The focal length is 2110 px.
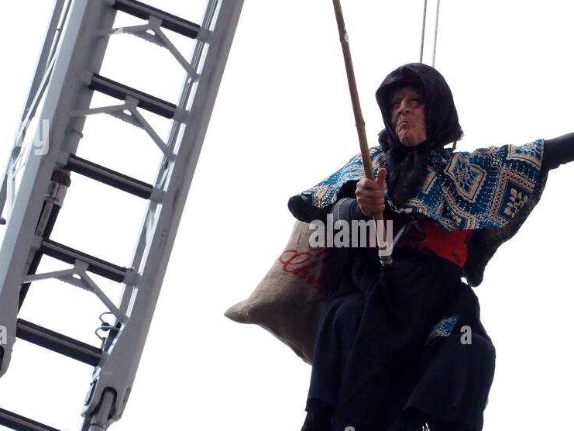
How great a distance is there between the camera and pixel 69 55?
6.44 m

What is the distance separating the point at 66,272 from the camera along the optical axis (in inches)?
255

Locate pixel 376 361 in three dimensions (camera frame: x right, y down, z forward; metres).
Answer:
(0.25, 0.42, 6.03)

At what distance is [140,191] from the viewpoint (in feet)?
21.5

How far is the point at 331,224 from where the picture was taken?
6.25 meters

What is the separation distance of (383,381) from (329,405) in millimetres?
171

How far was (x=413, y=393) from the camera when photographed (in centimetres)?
596

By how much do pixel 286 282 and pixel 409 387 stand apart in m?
0.55

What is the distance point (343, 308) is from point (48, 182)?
1.00m

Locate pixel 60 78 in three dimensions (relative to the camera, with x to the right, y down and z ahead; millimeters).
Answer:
(-690, -415, 6459)

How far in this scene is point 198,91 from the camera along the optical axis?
6.54 metres

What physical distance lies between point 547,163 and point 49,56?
5.28 ft

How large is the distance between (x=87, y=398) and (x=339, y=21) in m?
1.47

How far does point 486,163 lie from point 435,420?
847mm

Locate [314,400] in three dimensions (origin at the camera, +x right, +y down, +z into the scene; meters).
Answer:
(0.08, 0.53, 6.05)

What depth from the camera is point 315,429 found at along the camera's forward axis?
6.05 metres

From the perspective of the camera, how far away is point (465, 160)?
6.31 metres

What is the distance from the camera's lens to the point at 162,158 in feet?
21.8
